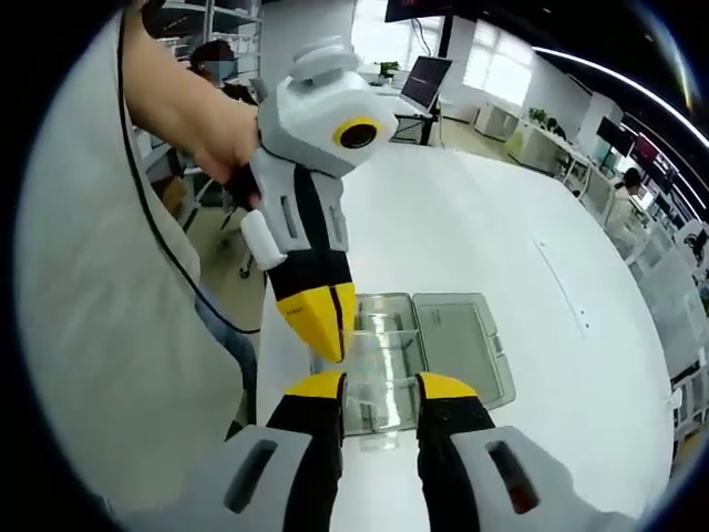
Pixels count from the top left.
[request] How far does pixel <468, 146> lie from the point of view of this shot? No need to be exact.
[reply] about 119 in
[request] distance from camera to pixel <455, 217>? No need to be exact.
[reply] about 19 in
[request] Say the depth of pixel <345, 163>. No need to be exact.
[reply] about 6 in
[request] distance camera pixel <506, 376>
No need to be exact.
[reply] about 10 in
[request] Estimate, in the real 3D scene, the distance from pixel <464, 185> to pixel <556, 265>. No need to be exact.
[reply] about 13 in
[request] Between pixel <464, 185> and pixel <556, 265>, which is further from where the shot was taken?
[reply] pixel <464, 185>
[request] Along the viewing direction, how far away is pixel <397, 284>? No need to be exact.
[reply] about 14 in
